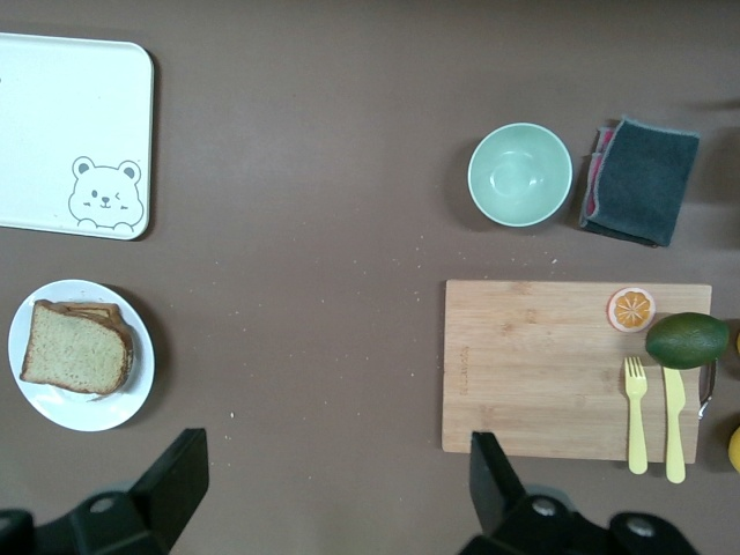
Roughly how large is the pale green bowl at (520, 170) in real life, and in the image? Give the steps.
True size ≈ 12.1 cm
Opposite edges: (520, 123), (520, 226)
Apparent size = 226 - 123 = 103 px
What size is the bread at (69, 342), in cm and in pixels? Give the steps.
True size ≈ 14.1 cm
Opposite edges: (30, 335), (132, 355)
Apparent size = √((132 - 30)² + (355 - 335)²) = 104 px
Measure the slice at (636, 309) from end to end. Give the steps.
True size ≈ 5.8 cm
Opposite edges: (607, 309), (655, 309)
Apparent size = 655 - 607 = 48 px
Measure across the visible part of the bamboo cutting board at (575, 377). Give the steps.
True size ≈ 23.6 cm
Opposite edges: (574, 456), (578, 282)
Apparent size = √((578 - 574)² + (456 - 282)²) = 174 px
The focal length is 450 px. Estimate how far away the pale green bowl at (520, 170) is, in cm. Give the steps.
Distance from the camera = focal length × true size / apparent size = 450 × 12.1 / 103 = 52.9 cm
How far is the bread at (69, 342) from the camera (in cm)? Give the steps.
Distance from the camera = focal length × true size / apparent size = 450 × 14.1 / 104 = 61.0 cm
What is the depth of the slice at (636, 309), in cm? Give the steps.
Distance from the camera = focal length × true size / apparent size = 450 × 5.8 / 48 = 54.4 cm
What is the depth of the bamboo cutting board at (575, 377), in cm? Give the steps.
Distance from the camera = focal length × true size / apparent size = 450 × 23.6 / 174 = 61.0 cm
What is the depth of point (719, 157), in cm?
54.8
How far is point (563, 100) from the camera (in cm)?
56.0
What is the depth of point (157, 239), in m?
0.64
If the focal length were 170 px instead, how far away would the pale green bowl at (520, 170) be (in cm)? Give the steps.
Distance from the camera = focal length × true size / apparent size = 170 × 12.1 / 103 = 20.0 cm
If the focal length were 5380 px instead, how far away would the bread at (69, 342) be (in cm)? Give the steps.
Distance from the camera = focal length × true size / apparent size = 5380 × 14.1 / 104 = 729.4 cm
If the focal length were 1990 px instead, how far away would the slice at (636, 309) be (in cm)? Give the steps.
Distance from the camera = focal length × true size / apparent size = 1990 × 5.8 / 48 = 240.5 cm
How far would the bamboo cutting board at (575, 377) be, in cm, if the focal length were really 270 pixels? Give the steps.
Distance from the camera = focal length × true size / apparent size = 270 × 23.6 / 174 = 36.6 cm
